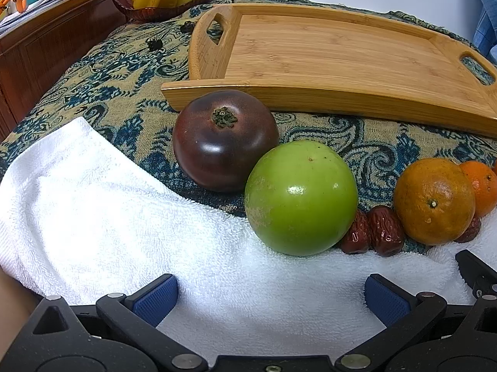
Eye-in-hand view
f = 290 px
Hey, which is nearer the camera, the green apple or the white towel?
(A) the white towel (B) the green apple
(B) the green apple
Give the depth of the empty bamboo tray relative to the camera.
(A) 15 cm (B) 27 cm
(B) 27 cm
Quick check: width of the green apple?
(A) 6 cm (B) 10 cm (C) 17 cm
(A) 6 cm
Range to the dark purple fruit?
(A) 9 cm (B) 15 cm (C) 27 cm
(B) 15 cm
